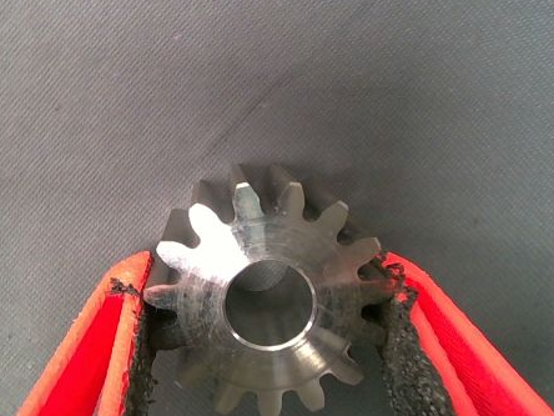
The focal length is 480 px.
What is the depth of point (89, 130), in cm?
10.0
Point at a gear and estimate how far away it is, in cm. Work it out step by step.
Location: (268, 296)
Edge pixels: (214, 402), (321, 188)
Size in pixels = sqrt((321 - 214)^2 + (402 - 188)^2) = 239 px
True size ≈ 4.3 cm
Depth = focal length * true size / size in pixels = 480 * 4.3 / 239 = 8.6 cm
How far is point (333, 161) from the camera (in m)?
0.10
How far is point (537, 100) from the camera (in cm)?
10.1
